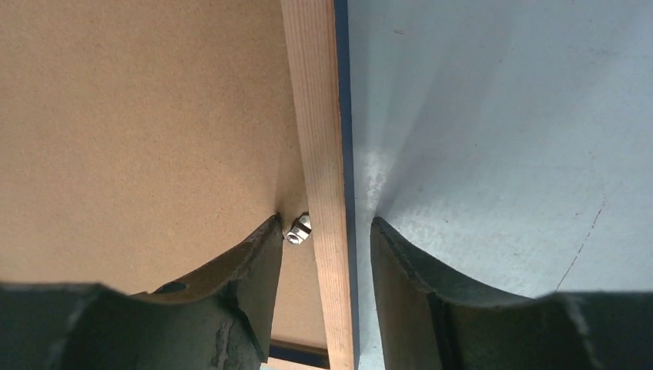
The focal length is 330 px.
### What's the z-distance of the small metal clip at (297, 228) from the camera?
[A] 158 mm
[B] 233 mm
A

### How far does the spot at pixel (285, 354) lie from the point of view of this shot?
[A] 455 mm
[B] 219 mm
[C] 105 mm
B

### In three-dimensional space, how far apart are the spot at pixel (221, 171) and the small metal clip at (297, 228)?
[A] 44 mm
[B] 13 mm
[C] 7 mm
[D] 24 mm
A

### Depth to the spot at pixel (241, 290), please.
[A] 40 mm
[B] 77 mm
B

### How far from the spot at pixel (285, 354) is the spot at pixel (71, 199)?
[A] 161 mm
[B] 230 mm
A

